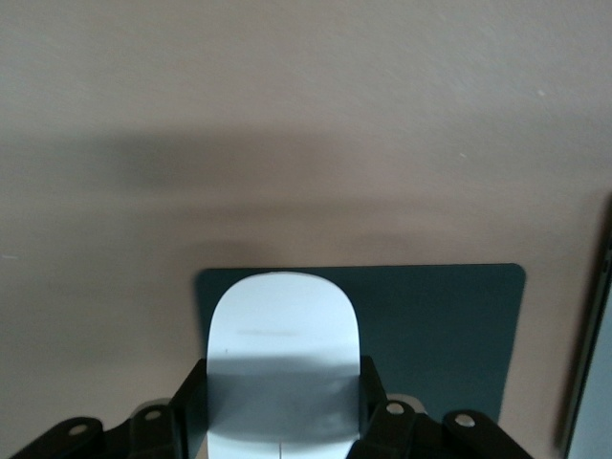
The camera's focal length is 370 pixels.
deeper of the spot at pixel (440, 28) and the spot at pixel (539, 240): The spot at pixel (539, 240)
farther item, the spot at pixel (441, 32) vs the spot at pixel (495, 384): The spot at pixel (495, 384)
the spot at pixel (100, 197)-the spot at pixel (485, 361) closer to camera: The spot at pixel (100, 197)
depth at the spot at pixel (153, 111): 7.8 inches
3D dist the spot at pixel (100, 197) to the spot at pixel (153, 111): 2.3 inches
